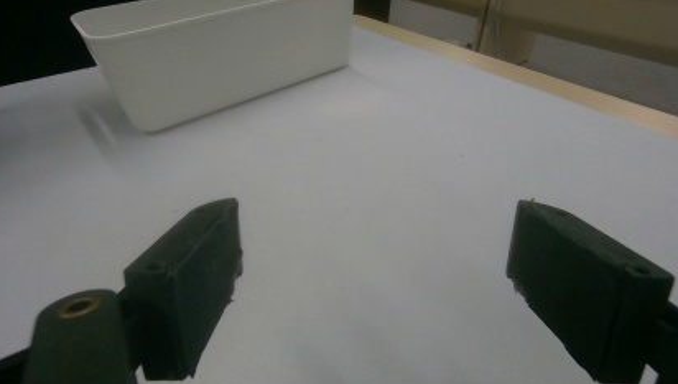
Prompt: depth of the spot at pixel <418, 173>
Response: 11.6 inches

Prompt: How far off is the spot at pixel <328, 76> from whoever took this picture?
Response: 17.1 inches

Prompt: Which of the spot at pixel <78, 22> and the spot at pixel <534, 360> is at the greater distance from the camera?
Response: the spot at pixel <78, 22>

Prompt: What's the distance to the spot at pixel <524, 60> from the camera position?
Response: 82.7 inches

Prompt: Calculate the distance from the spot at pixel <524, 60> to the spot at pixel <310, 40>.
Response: 84.1 inches

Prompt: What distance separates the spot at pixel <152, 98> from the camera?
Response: 12.9 inches

